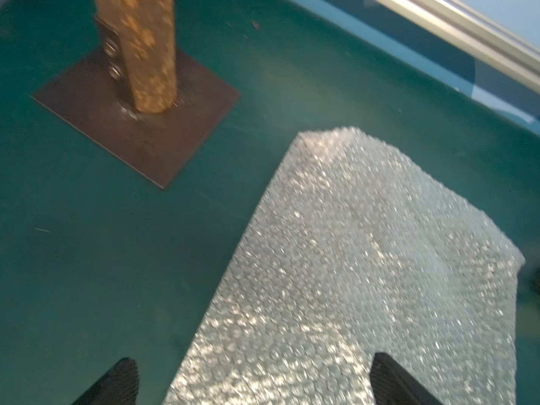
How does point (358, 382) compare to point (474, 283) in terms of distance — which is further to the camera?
point (474, 283)

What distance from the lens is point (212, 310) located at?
204mm

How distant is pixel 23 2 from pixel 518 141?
68.7cm

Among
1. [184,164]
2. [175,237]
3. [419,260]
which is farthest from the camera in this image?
[419,260]

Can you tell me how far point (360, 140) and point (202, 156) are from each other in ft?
0.628

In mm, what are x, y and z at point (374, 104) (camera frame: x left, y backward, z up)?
(-140, -356, 124)

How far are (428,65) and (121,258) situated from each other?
0.493m

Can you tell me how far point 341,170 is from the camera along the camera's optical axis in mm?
293

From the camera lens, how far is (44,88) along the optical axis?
22.6cm

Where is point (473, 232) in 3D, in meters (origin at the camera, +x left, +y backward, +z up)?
(-0.248, -0.327, -0.034)

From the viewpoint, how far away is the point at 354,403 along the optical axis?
0.213m

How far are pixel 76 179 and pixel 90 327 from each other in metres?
0.115

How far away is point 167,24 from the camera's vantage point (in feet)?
0.610

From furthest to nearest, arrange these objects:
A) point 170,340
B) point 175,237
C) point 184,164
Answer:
point 184,164 > point 175,237 > point 170,340

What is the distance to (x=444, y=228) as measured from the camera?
0.313 m

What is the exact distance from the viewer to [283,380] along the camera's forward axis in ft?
0.661

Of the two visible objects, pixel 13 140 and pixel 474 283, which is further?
pixel 474 283

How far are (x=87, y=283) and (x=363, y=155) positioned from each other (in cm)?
30.3

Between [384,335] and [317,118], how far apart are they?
0.228 m

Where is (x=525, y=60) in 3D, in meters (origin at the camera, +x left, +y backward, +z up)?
(-0.357, -0.382, 0.187)

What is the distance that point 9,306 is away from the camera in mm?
169

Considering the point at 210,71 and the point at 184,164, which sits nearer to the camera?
the point at 184,164

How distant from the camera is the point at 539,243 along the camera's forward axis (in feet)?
1.181
